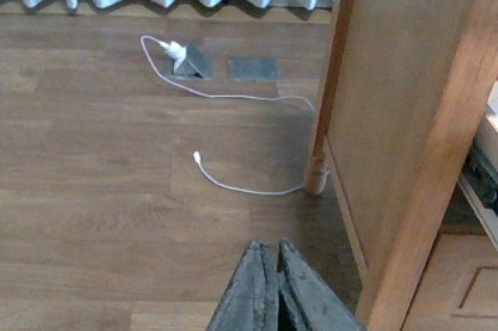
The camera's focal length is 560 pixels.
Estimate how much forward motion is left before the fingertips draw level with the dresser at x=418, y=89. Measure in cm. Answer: 36.5
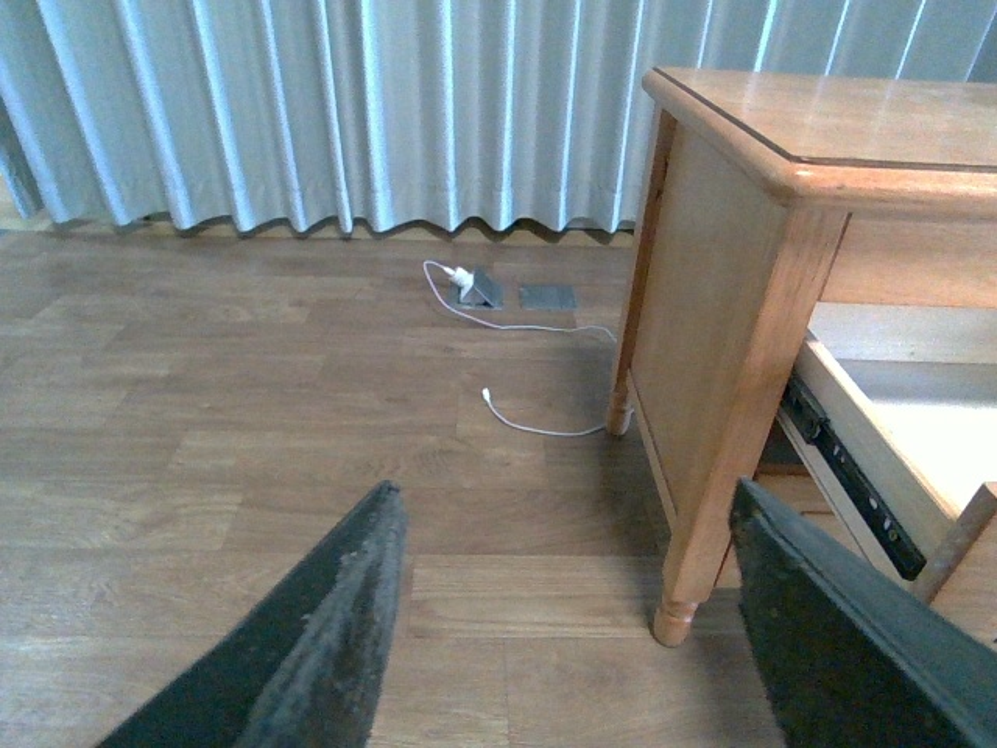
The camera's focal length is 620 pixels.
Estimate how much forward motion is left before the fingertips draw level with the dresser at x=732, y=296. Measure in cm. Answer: 36.9
